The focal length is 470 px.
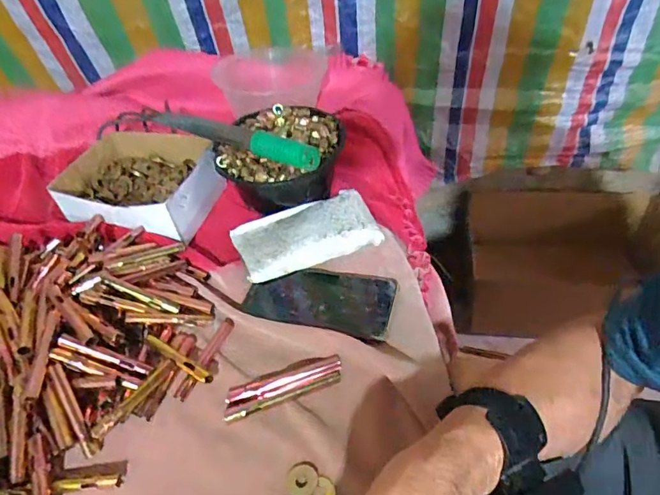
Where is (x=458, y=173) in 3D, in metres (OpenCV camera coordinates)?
(0.262, -0.150, 0.961)

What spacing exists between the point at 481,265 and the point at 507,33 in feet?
2.000

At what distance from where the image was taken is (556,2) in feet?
2.476

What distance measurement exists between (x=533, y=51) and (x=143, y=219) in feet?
2.266

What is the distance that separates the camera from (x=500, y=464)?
29.2 cm

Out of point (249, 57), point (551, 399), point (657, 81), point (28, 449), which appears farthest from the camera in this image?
point (657, 81)

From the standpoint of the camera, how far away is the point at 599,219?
114.2 centimetres

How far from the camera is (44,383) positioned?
404mm

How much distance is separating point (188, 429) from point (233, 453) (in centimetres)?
4.9

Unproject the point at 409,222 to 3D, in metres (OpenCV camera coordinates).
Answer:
(0.096, -0.030, 0.571)

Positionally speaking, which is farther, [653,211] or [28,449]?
[653,211]

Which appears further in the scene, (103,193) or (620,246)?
(620,246)

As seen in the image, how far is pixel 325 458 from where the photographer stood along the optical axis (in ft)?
1.239

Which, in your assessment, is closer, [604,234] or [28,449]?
[28,449]

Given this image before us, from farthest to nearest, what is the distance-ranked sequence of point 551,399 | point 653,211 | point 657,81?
point 653,211
point 657,81
point 551,399

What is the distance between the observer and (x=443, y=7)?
2.563 feet

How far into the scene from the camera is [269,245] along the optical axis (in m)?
0.532

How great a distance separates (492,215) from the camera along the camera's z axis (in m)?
1.167

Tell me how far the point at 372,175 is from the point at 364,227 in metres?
0.127

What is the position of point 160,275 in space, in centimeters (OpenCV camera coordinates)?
(-18.4, 3.1, 51.2)

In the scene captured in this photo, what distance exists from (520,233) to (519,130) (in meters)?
0.349

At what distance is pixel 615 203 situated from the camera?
1123mm

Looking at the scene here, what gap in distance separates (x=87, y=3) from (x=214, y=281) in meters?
0.504
